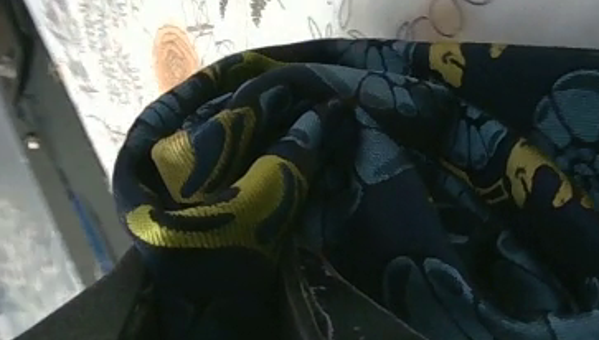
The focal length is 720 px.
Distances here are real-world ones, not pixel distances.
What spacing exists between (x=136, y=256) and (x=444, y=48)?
0.251ft

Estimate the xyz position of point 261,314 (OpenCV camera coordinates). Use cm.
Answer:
(-0.6, 2.3, 11.3)

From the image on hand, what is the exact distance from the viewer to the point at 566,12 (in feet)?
0.449

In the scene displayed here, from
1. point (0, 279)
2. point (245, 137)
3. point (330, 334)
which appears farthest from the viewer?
point (0, 279)

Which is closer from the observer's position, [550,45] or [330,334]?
[330,334]

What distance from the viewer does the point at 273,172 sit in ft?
0.365

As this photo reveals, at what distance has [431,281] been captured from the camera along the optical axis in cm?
12.5

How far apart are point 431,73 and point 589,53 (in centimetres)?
3.1

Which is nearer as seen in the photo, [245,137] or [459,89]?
[245,137]

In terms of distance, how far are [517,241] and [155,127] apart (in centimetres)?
6.8

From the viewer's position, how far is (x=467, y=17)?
15.5cm

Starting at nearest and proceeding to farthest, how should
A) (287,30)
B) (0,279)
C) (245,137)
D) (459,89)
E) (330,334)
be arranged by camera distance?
(330,334) < (245,137) < (459,89) < (287,30) < (0,279)

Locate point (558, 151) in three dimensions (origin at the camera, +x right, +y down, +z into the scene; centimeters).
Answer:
(4.7, -0.4, 13.6)

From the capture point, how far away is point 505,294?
130mm

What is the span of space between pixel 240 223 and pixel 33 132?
0.380m

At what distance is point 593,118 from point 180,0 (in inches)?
6.32

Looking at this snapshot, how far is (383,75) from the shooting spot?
5.62 inches

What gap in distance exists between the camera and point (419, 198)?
12.9 centimetres

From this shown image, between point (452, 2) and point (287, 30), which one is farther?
point (287, 30)

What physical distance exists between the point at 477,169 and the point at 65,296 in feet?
1.398

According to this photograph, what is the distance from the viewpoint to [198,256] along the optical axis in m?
0.105

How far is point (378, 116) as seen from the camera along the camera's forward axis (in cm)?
13.7

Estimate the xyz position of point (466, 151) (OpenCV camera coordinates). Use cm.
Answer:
(3.1, -0.4, 14.0)
